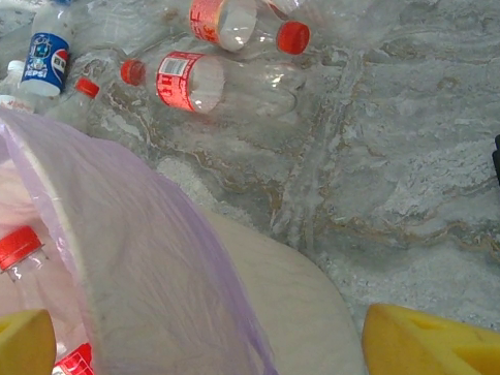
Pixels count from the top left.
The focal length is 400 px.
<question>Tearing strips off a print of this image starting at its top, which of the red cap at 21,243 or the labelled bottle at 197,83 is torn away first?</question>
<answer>the labelled bottle</answer>
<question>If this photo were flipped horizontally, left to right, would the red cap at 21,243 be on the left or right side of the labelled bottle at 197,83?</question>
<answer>right</answer>
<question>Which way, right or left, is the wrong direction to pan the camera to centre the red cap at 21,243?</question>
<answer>right</answer>
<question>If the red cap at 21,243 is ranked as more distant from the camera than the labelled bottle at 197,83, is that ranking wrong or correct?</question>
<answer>wrong</answer>
